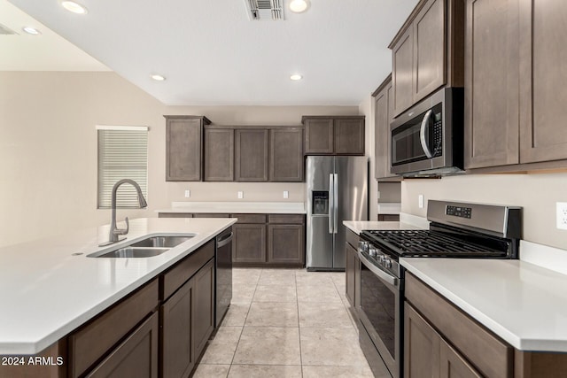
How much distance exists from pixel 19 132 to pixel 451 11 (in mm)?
6450

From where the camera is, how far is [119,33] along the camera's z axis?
2541 mm

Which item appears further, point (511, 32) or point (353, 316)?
point (353, 316)

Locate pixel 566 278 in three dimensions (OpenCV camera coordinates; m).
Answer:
(1.12, 0.35, 1.11)

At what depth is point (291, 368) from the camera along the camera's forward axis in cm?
196

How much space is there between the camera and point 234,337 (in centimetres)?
236

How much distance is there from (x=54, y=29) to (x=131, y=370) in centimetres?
298

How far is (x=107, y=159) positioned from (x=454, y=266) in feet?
17.9

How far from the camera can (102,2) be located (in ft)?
6.89

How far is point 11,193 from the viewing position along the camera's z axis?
4.89 m

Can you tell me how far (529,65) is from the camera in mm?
1077

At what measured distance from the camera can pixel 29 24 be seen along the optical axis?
3.44 meters

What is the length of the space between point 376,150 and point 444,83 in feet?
6.14

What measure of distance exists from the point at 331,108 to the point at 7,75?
5.62 meters

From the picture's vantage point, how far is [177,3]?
2109mm

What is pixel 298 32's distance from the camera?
2.48 metres

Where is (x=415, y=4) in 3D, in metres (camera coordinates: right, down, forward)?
(0.98, -1.37, 2.08)

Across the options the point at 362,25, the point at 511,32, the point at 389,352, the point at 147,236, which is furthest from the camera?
the point at 362,25

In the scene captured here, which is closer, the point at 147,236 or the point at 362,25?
the point at 147,236

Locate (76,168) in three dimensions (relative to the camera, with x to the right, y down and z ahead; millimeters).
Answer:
(-3628, -357, 4922)

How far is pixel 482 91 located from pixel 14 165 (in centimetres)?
665

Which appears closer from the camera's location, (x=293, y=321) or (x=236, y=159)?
(x=293, y=321)

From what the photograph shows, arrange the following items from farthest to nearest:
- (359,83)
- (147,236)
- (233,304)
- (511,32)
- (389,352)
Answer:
(359,83) > (233,304) > (147,236) > (389,352) > (511,32)
